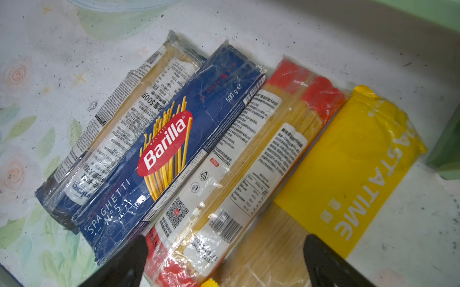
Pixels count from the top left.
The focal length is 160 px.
After the wrist spins the camera 360 degrees about its viewing axis, where does the yellow bag at pixel (360, 174) appear, right or left?
right

Turned upside down by a half turn, would the image show the yellow bag at pixel (360, 174) in its right half?
no

